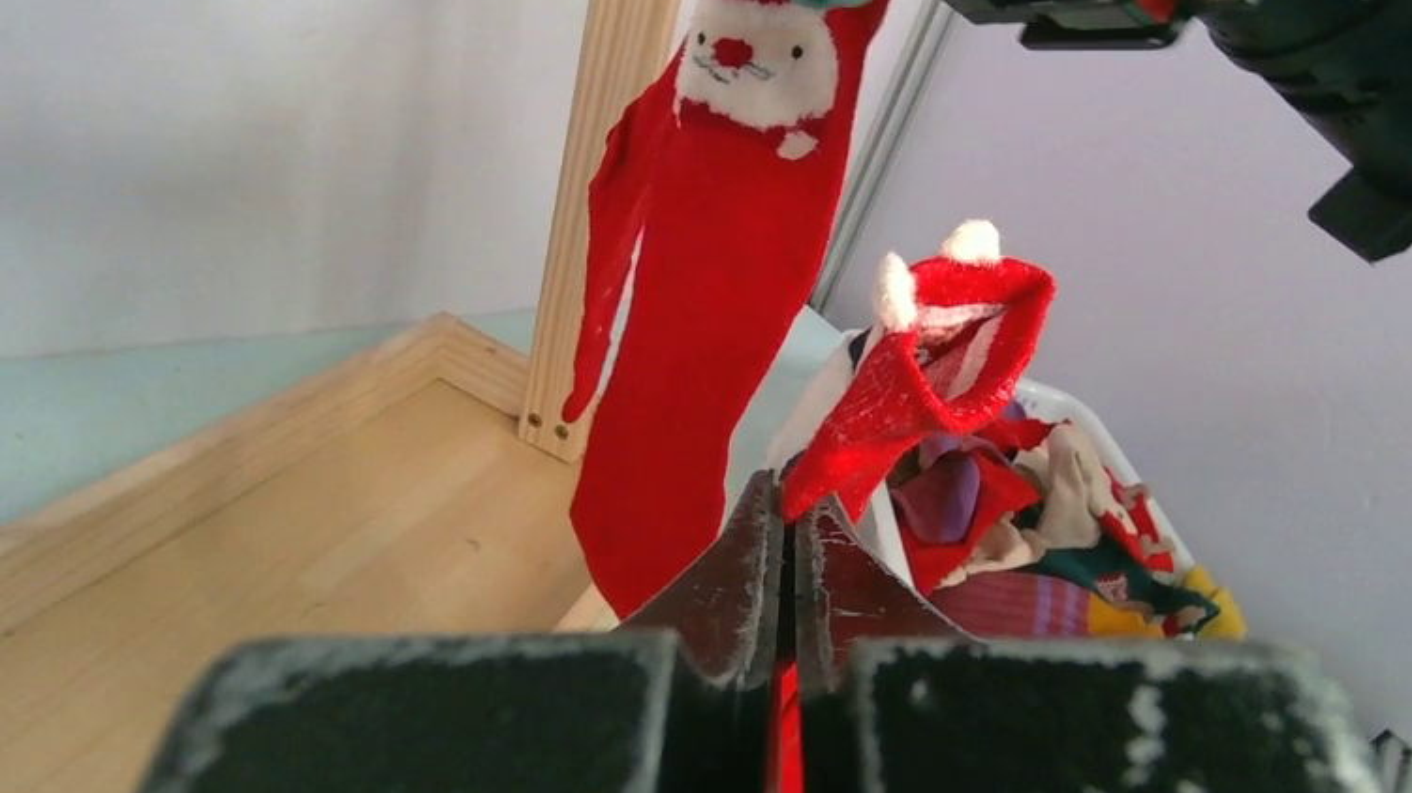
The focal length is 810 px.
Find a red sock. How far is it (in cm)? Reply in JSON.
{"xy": [959, 307], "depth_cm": 13.1}
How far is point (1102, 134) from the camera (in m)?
0.78
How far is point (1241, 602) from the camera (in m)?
0.76
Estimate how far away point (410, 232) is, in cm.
61.2
